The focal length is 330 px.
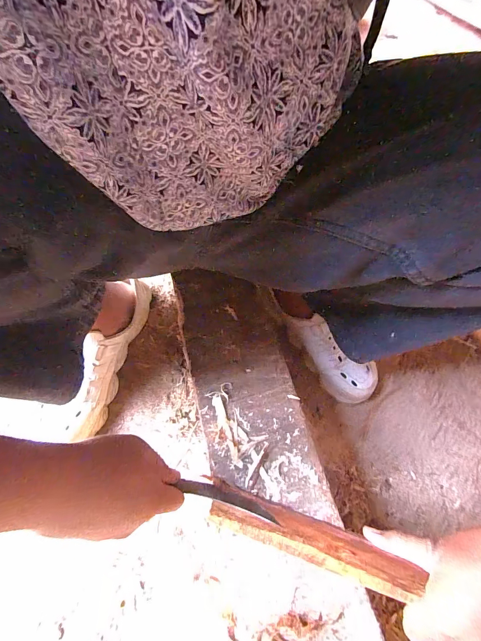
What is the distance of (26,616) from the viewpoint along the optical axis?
379 mm

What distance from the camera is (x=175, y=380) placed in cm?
51.5

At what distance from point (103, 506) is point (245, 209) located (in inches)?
10.72

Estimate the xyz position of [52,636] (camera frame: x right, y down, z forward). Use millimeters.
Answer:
(-213, 358, 370)

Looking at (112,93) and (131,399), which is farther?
(131,399)

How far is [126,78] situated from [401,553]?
0.41 metres

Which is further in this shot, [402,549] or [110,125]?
[402,549]

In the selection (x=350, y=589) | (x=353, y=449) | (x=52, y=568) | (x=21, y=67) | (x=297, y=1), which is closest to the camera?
(x=21, y=67)

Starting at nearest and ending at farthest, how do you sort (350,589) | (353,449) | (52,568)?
1. (350,589)
2. (52,568)
3. (353,449)

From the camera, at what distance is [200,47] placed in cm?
14.9

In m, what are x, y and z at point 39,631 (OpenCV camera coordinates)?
(-0.229, 0.355, 0.372)

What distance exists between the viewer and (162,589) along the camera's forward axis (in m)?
0.39

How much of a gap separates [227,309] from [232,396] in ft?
0.39

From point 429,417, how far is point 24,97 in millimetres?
651

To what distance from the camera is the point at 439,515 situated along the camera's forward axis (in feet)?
1.56

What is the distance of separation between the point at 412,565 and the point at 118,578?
33.2 centimetres

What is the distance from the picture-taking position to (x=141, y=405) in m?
0.50

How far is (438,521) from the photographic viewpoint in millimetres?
471

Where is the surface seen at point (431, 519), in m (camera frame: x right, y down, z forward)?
(0.275, 0.287, 0.471)

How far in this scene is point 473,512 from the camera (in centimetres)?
47.8

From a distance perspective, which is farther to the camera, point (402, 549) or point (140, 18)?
point (402, 549)

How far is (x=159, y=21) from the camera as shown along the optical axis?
0.15 m

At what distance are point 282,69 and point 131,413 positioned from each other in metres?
0.46
